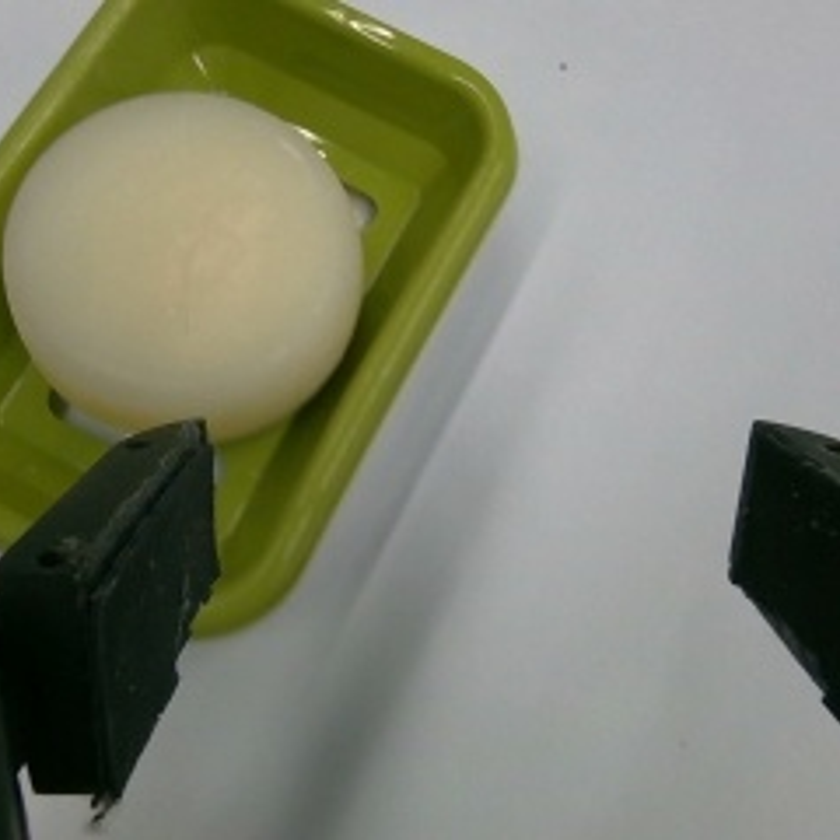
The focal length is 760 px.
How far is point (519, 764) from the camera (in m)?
0.164
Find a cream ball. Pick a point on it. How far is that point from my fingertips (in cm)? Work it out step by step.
Where the fingertips would meet: pixel (474, 470), depth ≈ 11.4 cm
Cream ball: pixel (180, 236), depth ≈ 13.6 cm
Ahead = object depth - fingertip depth = 13.6 - 11.4 = 2.2 cm
Right of the fingertips ≈ -5.1 cm
Down from the fingertips ≈ -4.0 cm
Distance = √(ahead² + right² + down²) = √(2.2² + (-5.1)² + (-4.0)²) = 6.8 cm
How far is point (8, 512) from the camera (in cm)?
13.8
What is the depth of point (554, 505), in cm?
17.7
